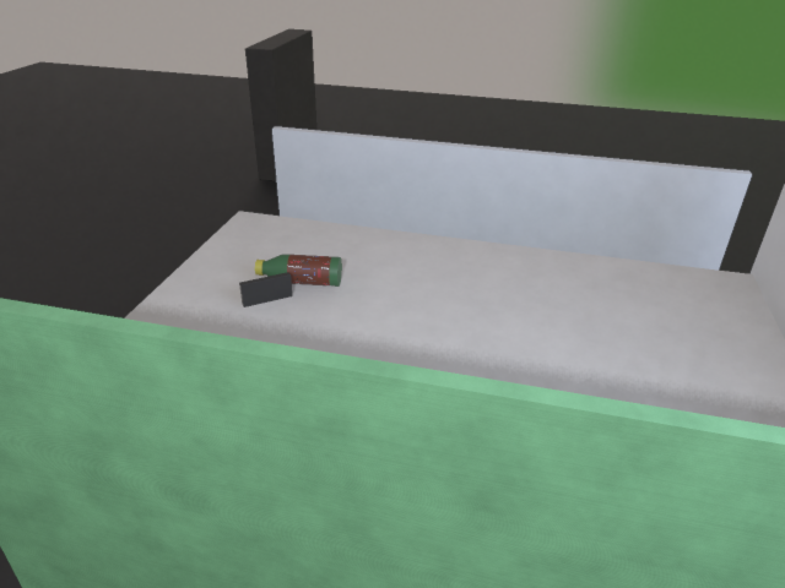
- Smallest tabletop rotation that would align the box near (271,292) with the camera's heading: 64°
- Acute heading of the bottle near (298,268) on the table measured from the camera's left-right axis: 5°
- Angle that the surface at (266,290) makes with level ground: 90°
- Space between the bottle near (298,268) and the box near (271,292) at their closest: 0.5 inches
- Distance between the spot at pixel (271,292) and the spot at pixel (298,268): 2.6 inches
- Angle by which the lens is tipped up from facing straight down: 57°
